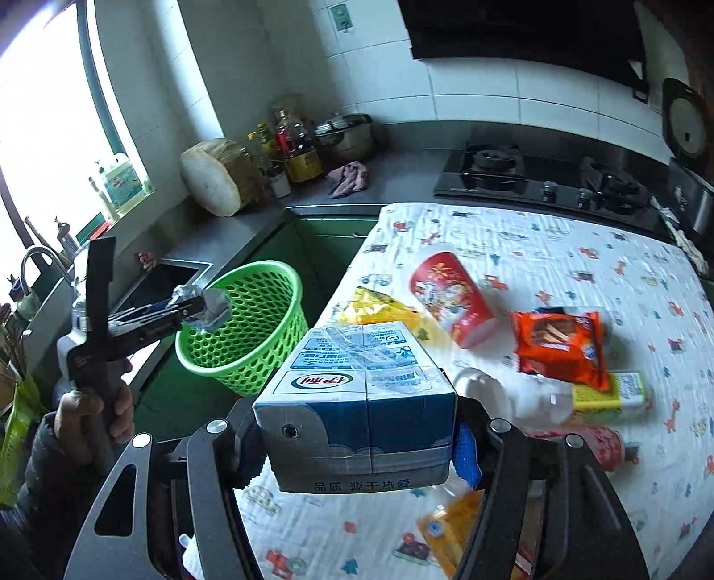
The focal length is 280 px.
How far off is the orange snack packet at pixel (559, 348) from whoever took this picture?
Its depth is about 19.0 centimeters.
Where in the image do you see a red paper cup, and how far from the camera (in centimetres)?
(451, 299), 29.5 centimeters
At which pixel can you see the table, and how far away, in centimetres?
(557, 267), 35.9 centimeters
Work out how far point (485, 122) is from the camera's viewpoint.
It's 76.6 centimeters away.
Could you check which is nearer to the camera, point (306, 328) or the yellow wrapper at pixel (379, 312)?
That's the yellow wrapper at pixel (379, 312).
